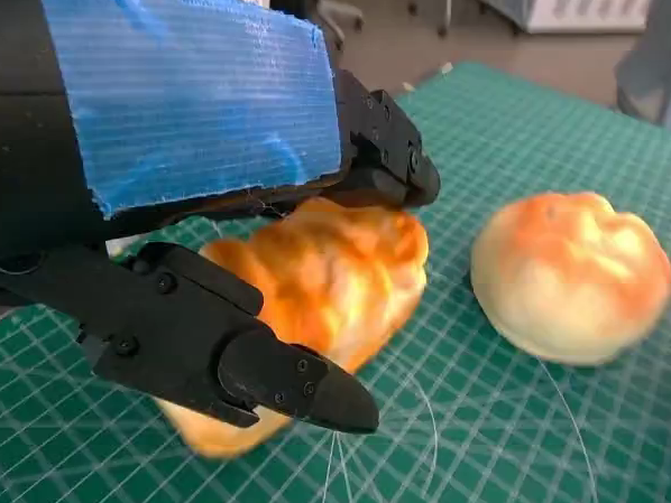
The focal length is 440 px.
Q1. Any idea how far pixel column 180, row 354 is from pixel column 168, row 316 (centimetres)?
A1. 0.7

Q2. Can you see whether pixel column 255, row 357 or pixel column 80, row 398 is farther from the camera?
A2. pixel column 80, row 398

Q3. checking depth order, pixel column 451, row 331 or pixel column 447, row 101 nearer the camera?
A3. pixel column 451, row 331

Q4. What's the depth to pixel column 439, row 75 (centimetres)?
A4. 37.8

